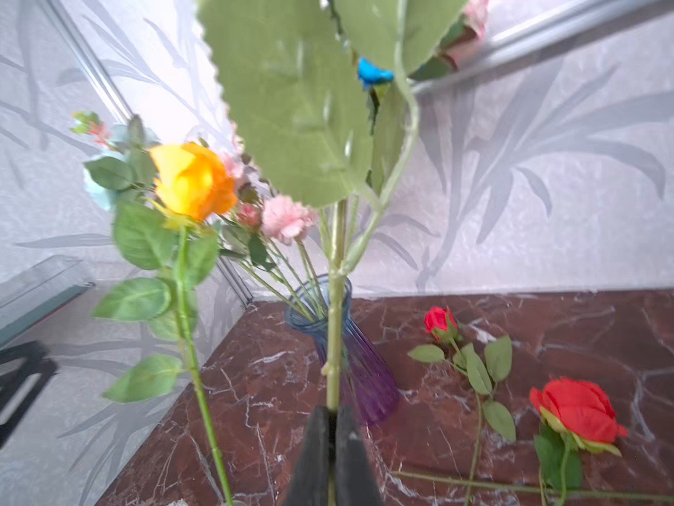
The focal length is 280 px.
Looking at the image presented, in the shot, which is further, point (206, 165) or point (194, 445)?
point (194, 445)

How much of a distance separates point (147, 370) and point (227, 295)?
748mm

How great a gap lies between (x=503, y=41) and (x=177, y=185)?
413mm

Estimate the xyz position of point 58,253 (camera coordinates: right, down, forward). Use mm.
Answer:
(-604, 1, 597)

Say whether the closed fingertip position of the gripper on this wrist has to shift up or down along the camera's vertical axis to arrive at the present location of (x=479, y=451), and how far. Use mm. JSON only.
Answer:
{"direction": "down", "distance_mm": 190}

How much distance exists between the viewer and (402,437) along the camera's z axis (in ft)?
1.385

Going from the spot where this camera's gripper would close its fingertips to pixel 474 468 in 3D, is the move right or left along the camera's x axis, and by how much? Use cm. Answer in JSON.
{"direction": "right", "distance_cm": 17.6}

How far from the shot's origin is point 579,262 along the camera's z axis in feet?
1.650

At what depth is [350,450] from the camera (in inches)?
2.82

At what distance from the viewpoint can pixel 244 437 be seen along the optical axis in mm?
528

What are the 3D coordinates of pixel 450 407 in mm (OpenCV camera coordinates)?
(168, 216, 429)

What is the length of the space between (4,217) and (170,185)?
60.0 cm

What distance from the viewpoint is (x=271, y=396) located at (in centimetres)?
57.7

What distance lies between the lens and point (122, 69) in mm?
649

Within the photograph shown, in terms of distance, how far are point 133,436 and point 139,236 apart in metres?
0.713

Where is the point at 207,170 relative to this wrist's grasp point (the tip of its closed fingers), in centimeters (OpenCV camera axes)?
(-10.4, -11.5, 13.9)

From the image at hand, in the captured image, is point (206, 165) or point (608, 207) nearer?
point (206, 165)

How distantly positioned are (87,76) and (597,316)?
1.131 metres

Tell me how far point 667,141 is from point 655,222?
0.112 m

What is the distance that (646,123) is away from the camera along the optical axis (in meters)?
0.381

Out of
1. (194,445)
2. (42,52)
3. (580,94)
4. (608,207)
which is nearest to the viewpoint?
(580,94)

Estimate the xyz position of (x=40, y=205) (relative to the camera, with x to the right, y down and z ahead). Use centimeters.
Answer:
(-62.5, -9.4, 57.9)

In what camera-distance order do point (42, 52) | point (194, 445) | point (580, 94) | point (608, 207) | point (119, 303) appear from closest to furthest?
1. point (119, 303)
2. point (580, 94)
3. point (608, 207)
4. point (194, 445)
5. point (42, 52)

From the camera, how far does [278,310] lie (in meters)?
0.816

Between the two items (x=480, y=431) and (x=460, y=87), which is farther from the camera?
(x=460, y=87)

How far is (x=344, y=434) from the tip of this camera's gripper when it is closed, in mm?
19

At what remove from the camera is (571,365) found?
41.2 cm
